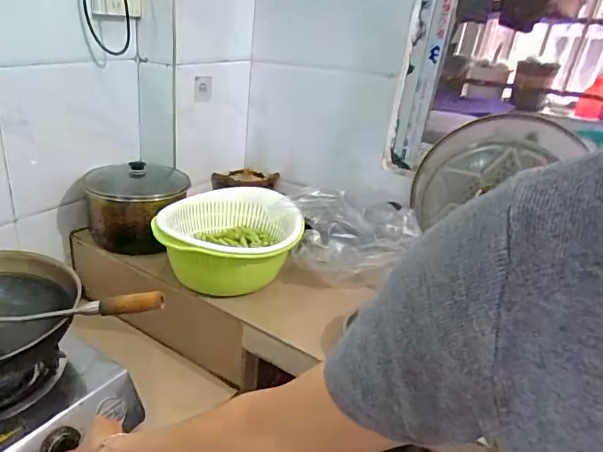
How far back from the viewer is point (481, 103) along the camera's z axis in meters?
2.18

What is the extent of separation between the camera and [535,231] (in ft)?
0.74

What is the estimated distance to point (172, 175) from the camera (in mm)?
1006

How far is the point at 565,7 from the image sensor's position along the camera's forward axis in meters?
1.95

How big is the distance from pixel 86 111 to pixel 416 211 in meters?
0.75

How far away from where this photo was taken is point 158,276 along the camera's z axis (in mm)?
939

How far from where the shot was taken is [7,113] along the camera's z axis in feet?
2.61

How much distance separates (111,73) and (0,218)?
0.39 m

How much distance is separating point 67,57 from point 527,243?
0.92m

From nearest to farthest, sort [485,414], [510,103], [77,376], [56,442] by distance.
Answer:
[485,414] < [56,442] < [77,376] < [510,103]

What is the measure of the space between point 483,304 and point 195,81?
0.98 metres

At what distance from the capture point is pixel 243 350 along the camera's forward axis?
0.81m

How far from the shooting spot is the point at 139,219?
0.88 meters

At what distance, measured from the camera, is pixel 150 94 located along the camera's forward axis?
3.457 feet

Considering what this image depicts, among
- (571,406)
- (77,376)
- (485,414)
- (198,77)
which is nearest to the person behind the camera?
(571,406)

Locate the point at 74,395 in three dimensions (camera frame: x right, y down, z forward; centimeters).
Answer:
(-36.2, 27.0, 68.0)

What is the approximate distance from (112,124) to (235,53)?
0.80 m

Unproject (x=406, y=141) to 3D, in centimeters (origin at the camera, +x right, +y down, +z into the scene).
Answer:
(22.9, -19.3, 112.3)

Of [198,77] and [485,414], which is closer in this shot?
[485,414]

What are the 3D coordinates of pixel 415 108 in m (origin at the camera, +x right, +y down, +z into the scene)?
(0.243, -0.262, 1.103)

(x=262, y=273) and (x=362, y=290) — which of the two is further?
(x=362, y=290)

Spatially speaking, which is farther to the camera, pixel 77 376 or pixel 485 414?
pixel 77 376

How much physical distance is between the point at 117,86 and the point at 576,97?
5.735ft
